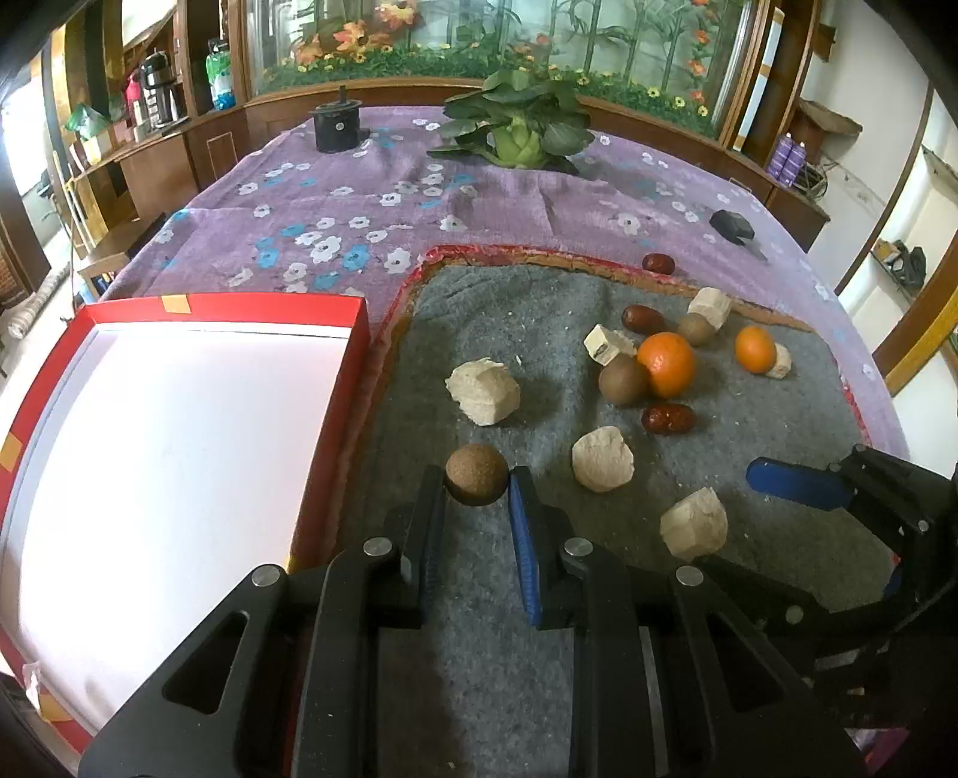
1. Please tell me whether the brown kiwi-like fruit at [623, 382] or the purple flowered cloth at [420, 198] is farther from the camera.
The purple flowered cloth, I'd say.
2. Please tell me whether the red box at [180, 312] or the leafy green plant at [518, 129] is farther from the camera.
The leafy green plant, I'd say.
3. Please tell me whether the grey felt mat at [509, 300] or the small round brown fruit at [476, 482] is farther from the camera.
The grey felt mat, I'd say.
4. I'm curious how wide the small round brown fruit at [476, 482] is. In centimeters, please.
2.0cm wide.
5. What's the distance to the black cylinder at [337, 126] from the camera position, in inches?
Roughly 13.4in.
